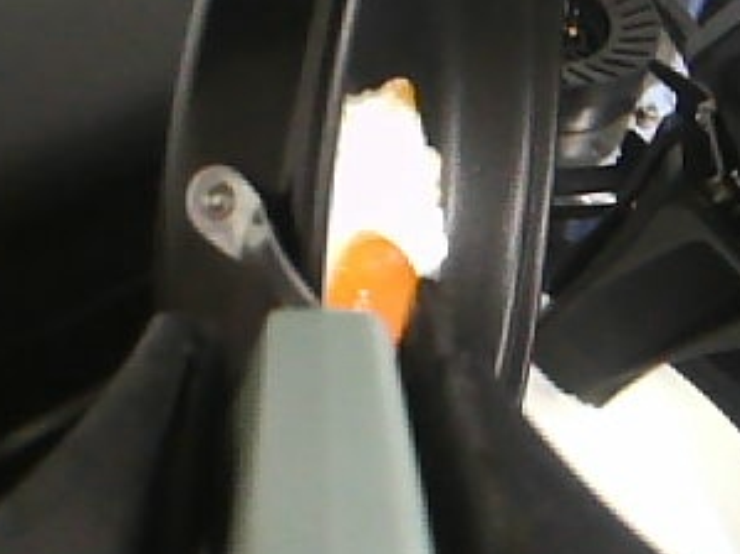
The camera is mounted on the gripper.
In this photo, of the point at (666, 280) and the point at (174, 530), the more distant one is the point at (666, 280).
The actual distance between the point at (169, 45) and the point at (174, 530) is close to 45.0 centimeters.
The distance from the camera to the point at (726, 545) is 35.5 centimeters.
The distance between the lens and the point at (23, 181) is 44.2 centimeters.
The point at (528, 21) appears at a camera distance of 26.3 centimeters.
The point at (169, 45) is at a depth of 51.7 centimeters.
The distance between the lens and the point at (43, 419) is 38.1 centimeters.
